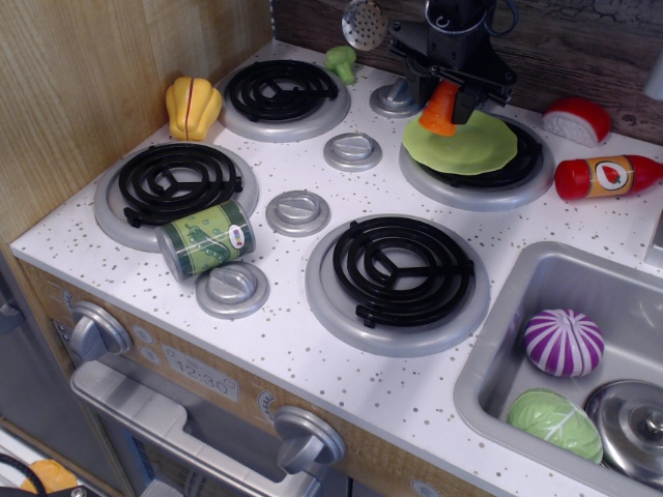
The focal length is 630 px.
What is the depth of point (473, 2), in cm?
39.2
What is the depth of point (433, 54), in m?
0.455
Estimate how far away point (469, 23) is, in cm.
40.9
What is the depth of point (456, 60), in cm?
44.6
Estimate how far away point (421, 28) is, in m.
0.469
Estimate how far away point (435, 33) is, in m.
0.419
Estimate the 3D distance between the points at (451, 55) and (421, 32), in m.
0.039
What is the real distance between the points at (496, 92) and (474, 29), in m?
0.067
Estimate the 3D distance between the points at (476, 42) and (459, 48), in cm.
2.4
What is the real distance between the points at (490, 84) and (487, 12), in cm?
7.7
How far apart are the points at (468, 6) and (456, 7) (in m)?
0.009
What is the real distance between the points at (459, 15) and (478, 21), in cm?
1.9
